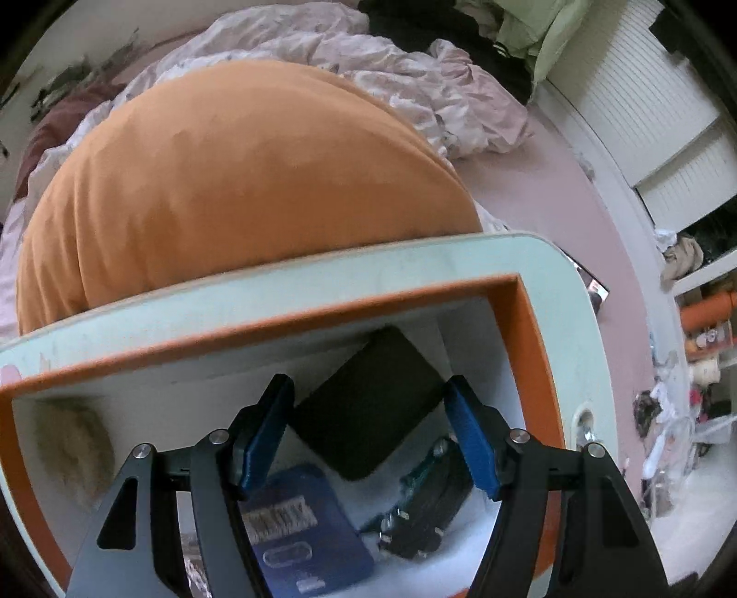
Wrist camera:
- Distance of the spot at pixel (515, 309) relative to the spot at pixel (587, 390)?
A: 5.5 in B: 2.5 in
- A: 5.5 in
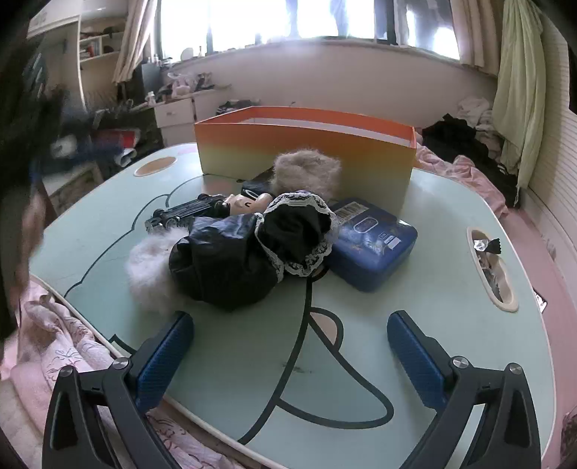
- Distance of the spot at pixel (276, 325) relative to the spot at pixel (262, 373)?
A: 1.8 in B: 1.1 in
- B: 1.1 in
